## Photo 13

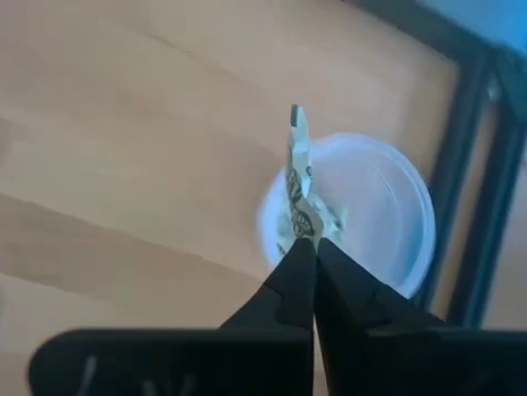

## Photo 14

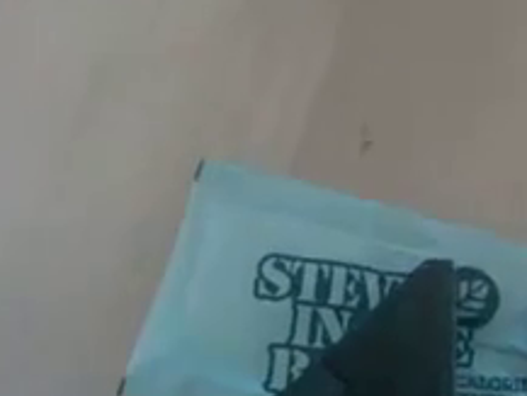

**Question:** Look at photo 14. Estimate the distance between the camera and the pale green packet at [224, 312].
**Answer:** 11.1 centimetres

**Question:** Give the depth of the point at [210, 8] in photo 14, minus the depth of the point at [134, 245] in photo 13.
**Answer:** -13.0 centimetres

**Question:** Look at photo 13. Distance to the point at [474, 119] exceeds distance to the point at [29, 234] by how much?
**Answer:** 7.1 centimetres

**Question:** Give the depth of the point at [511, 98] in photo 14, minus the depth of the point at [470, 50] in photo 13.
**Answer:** -19.7 centimetres

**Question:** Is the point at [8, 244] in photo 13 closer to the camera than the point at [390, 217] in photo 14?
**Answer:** no

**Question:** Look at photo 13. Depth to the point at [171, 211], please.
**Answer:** 26.3 centimetres

